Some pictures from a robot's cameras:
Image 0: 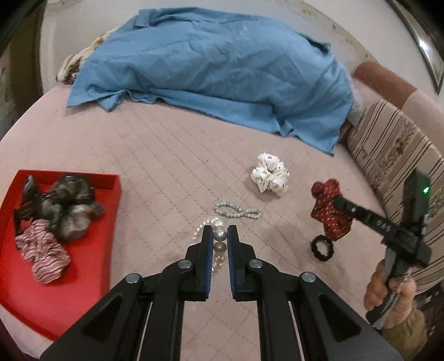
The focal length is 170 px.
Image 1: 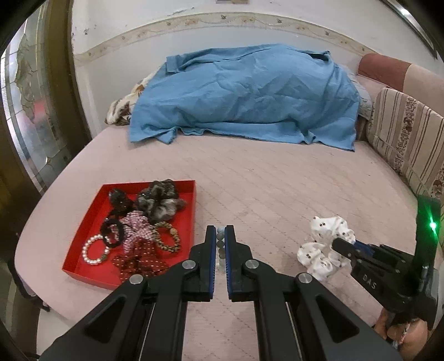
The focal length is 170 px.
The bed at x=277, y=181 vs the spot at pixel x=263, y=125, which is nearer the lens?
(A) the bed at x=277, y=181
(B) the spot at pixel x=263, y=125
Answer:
A
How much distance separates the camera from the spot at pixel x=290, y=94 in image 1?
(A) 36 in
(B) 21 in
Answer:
B
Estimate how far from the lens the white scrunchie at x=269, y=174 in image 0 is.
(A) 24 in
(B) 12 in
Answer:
B
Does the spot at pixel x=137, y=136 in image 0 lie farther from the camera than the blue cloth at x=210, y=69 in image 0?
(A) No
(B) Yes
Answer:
A
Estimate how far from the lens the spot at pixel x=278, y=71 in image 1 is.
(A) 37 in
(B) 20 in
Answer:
B
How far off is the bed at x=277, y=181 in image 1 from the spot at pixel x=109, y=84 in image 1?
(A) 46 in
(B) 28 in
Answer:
A
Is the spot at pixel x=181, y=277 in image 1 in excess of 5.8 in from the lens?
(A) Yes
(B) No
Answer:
B
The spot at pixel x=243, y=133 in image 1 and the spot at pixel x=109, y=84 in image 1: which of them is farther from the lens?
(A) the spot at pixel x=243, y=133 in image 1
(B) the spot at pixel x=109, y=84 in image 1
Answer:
B
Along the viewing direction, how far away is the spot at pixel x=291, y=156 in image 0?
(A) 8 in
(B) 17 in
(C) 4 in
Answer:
B
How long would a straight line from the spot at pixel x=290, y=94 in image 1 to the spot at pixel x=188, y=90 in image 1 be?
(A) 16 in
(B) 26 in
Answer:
A
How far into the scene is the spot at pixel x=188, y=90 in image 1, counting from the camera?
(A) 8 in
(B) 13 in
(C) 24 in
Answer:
C
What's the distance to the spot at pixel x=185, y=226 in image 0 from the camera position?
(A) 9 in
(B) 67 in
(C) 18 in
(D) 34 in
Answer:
A
